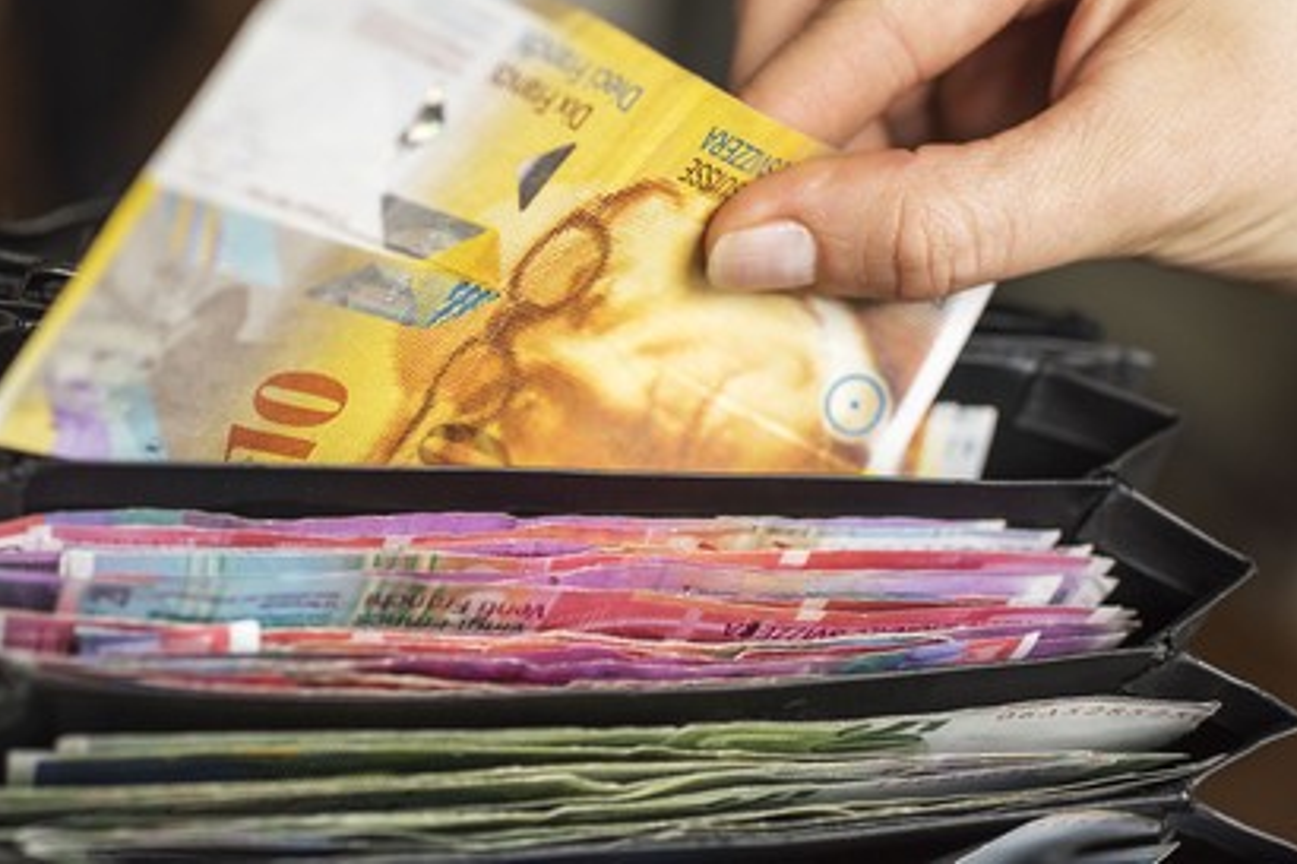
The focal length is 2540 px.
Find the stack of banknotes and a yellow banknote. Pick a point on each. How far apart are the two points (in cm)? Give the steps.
Stack of banknotes: pixel (514, 596), depth ≈ 28.8 cm
Yellow banknote: pixel (450, 254), depth ≈ 29.3 cm
Gap across the image ≈ 4.0 cm
Depth gap = 29.3 − 28.8 = 0.5 cm
Distance = √(gap across the image² + depth gap²) = √(4.0² + 0.5²) = 4.0 cm
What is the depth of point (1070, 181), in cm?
33.2
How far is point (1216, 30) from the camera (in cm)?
34.7
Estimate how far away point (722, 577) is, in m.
0.29
